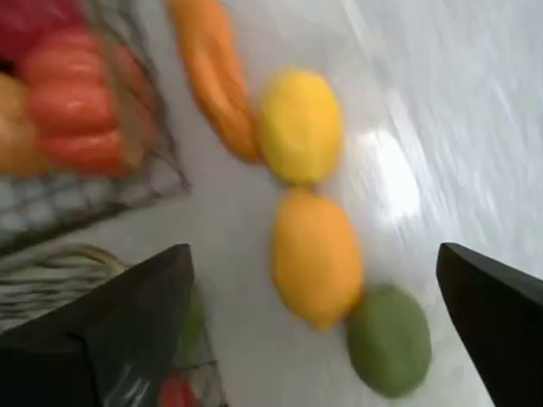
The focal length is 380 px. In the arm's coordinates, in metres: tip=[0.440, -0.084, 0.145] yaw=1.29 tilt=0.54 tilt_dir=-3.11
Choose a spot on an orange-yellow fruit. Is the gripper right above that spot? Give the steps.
Orange-yellow fruit: at (315, 256)
Where the gripper would land: (331, 257)
Gap right in the picture ≈ -0.009 m
Gap up in the picture ≈ 0.001 m
Picture right, in the arm's axes = (cos(yaw), sin(yaw)) = (cos(1.29), sin(1.29)) = (0.277, 0.961)
Picture up, in the arm's axes = (-sin(yaw), cos(yaw)) = (-0.961, 0.277)
Move = gap right × picture right + gap up × picture up = -0.009 × (0.277, 0.961) + 0.001 × (-0.961, 0.277) = (-0.003, -0.008) m
New position = tip + move = (0.440, -0.084) + (-0.003, -0.008) = (0.437, -0.092) m
Distance to move = √((-0.003)² + (-0.008)²) = 0.009 m
Lined up (within 0.02 m)? 0.009 < 0.02, so yes
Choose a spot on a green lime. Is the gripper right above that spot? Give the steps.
Green lime: at (390, 339)
Where the gripper would land: (331, 257)
Gap right in the picture ≈ 0.030 m
Gap up in the picture ≈ -0.044 m
Picture right, in the arm's axes = (cos(yaw), sin(yaw)) = (cos(1.29), sin(1.29)) = (0.277, 0.961)
Picture up, in the arm's axes = (-sin(yaw), cos(yaw)) = (-0.961, 0.277)
Move = gap right × picture right + gap up × picture up = 0.030 × (0.277, 0.961) + (-0.044) × (-0.961, 0.277) = (0.051, 0.017) m
New position = tip + move = (0.440, -0.084) + (0.051, 0.017) = (0.491, -0.067) m
Distance to move = √(0.051² + 0.017²) = 0.054 m
Lined up (within 0.02 m)? 0.054 ≥ 0.02, so no
